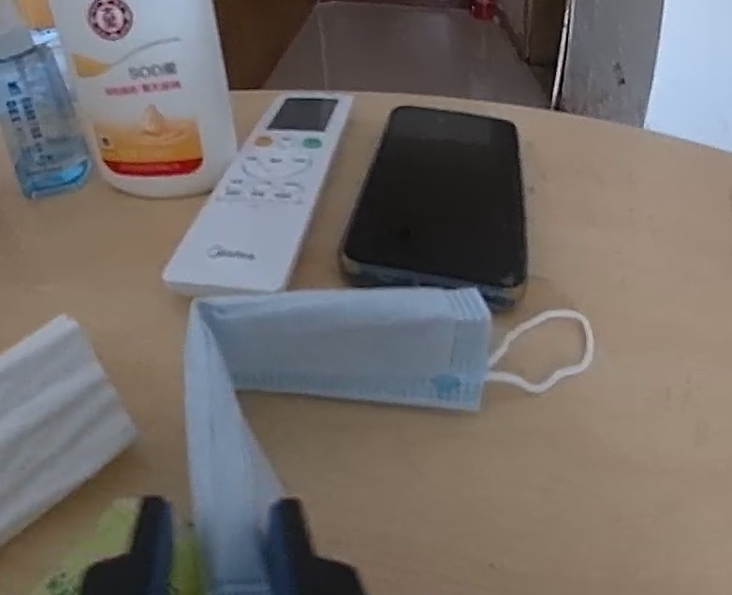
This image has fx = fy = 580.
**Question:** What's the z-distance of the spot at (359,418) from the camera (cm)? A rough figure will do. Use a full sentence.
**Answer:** Seen from the camera, the spot at (359,418) lies at a depth of 19 centimeters.

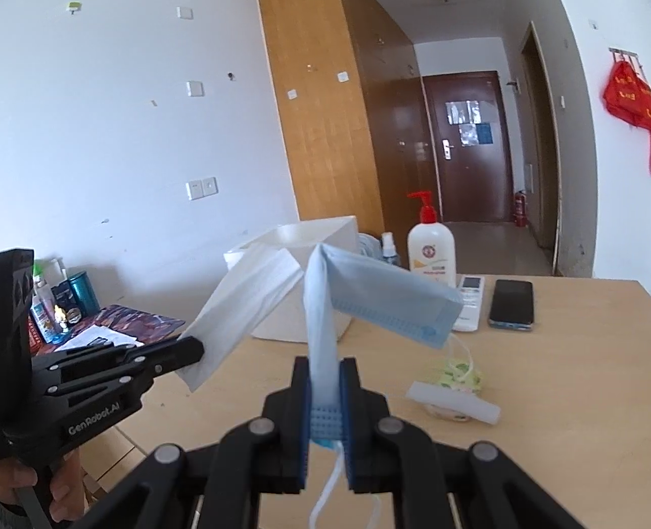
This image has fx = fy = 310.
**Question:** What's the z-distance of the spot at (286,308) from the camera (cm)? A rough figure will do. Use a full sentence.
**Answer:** Seen from the camera, the spot at (286,308) lies at a depth of 47 centimeters.

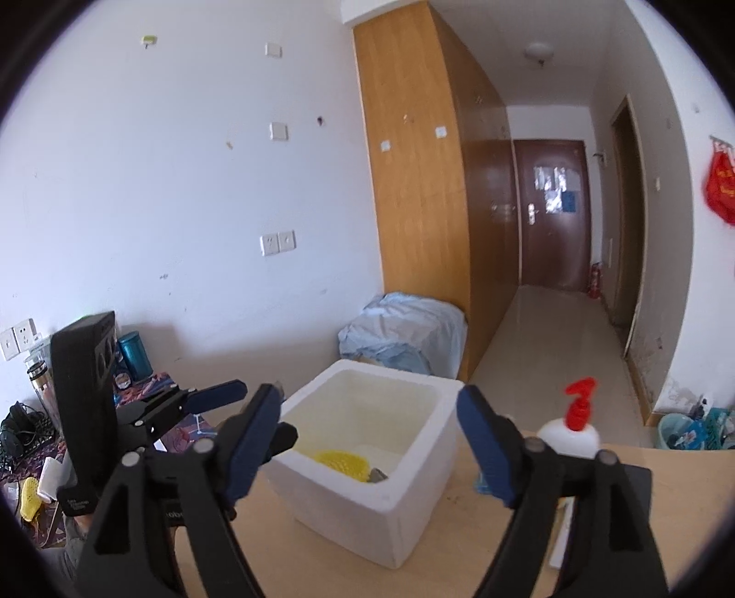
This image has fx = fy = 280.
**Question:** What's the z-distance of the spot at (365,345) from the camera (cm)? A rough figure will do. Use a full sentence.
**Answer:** Seen from the camera, the spot at (365,345) lies at a depth of 141 centimeters.

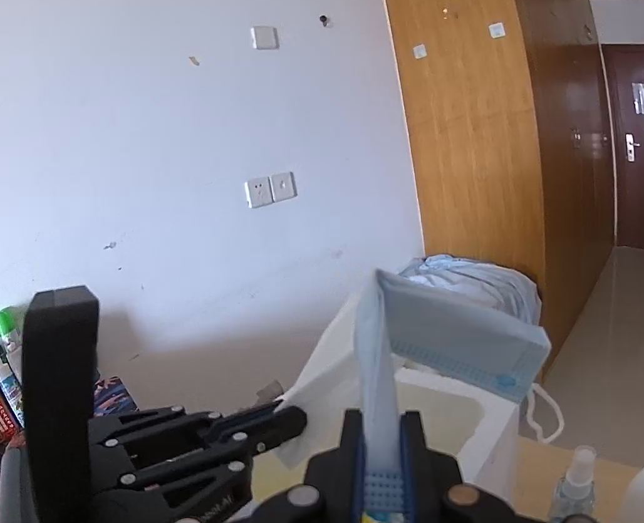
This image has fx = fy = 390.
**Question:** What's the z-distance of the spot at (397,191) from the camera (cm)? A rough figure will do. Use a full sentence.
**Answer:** Seen from the camera, the spot at (397,191) lies at a depth of 161 centimeters.

